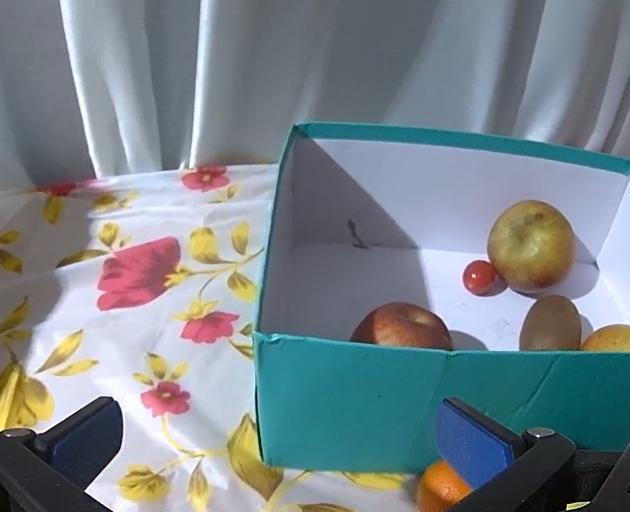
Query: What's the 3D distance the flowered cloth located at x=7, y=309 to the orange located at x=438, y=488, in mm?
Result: Approximately 331 millimetres.
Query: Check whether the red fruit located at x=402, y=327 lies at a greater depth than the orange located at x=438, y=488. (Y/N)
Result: Y.
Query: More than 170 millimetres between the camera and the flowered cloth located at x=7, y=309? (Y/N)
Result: Y.
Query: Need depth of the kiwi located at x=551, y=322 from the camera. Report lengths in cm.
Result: Approximately 30.8 centimetres.
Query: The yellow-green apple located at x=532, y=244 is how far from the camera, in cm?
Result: Approximately 34.5 centimetres.
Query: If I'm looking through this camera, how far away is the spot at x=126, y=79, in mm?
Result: Approximately 393 millimetres.
